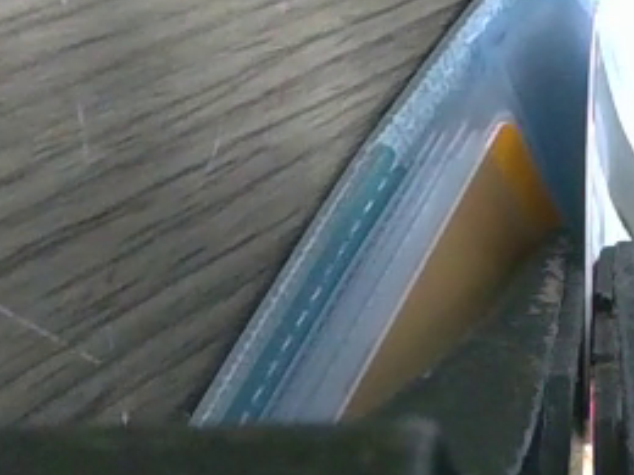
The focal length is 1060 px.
- please estimate depth for the spot at (220, 225)
Report lengths in millimetres.
- 114 mm
- what is distance of the spot at (471, 354) to the camera
Report lengths in millimetres.
- 99 mm
- Let me know the depth of the spot at (284, 137). Report lengths in millimetres.
- 116 mm
- Say which is nearer to the lens: the spot at (301, 291) or the spot at (584, 152).
- the spot at (301, 291)
